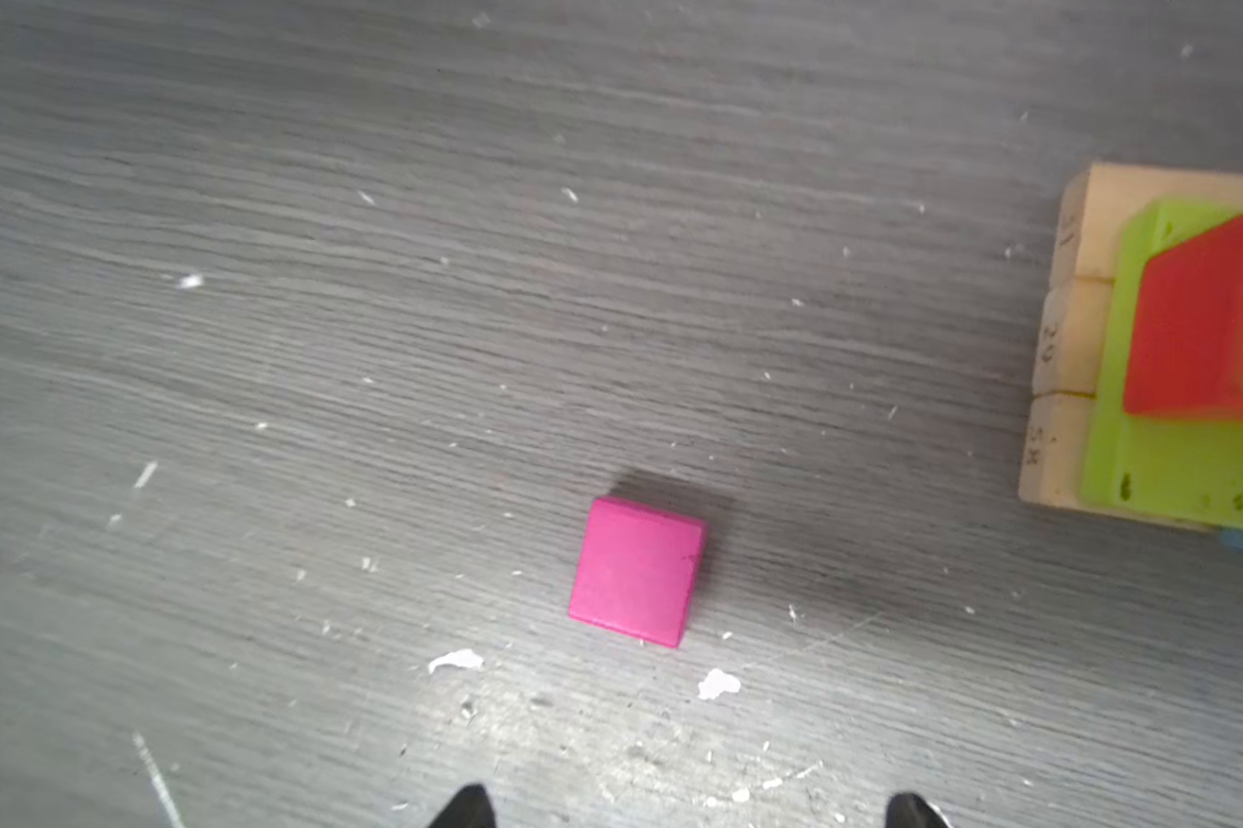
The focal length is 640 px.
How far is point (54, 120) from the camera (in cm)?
19.9
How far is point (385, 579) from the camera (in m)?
0.184
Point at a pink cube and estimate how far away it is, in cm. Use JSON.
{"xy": [644, 547], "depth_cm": 15.7}
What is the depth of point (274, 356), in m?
0.188
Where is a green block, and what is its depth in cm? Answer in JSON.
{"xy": [1179, 469], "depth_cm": 12.6}
